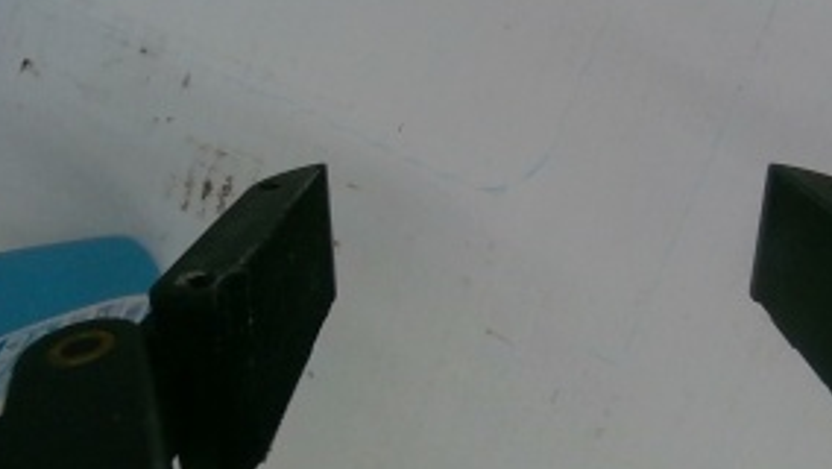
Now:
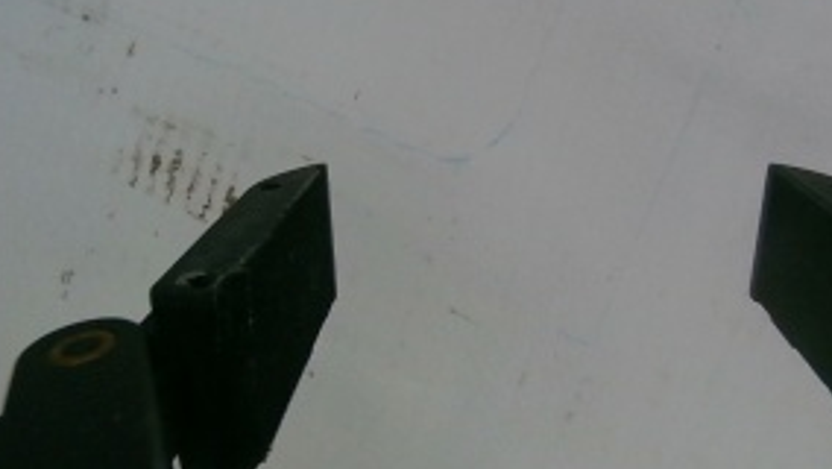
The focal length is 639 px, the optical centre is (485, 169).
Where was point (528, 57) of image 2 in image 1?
[563, 94]
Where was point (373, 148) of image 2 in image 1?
[415, 177]
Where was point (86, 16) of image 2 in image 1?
[144, 49]
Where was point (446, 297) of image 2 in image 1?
[483, 318]
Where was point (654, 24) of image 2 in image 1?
[680, 66]
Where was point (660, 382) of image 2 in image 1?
[685, 400]
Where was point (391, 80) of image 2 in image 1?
[433, 114]
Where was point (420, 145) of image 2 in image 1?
[460, 174]
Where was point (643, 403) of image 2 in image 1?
[668, 420]
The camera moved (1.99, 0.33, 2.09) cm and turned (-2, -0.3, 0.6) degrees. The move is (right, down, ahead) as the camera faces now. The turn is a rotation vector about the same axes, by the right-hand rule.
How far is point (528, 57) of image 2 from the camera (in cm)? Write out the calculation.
Match in image 1: (563, 94)
Lens distortion: small
Corrected for the turn = (563, 94) rotated by (2, 0.3, -0.6) degrees = (566, 70)
Shift in x = 566 - 528 = 38 px
Pixels from centre = 566 - 485 = 81 px
Depth = (focal length · move right - pixels from centre · move ahead) / shift = (639 · 1.99 - 81 · 2.09) / 38 = (1271.61 - 169.29) / 38 = 1102.32 / 38 = 29.0 cm
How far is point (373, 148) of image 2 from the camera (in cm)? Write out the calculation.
Match in image 1: (415, 177)
Lens distortion: small
Corrected for the turn = (415, 177) rotated by (2, 0.3, -0.6) degrees = (418, 155)
Shift in x = 418 - 373 = 45 px
Pixels from centre = 418 - 485 = -67 px
Depth = (focal length · move right - pixels from centre · move ahead) / shift = (639 · 1.99 - (-67) · 2.09) / 45 = (1271.61 - (-140.03)) / 45 = 1411.64 / 45 = 31.4 cm
